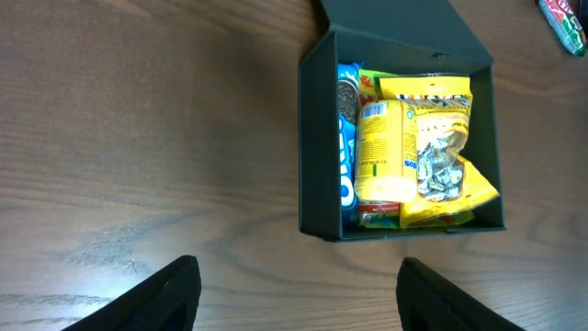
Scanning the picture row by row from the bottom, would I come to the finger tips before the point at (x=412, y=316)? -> no
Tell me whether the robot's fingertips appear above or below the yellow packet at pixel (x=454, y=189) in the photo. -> below
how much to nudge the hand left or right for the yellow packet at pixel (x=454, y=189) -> 16.4 cm to the right
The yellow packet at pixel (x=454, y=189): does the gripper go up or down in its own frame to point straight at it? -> down
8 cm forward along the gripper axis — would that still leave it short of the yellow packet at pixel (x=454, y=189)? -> yes
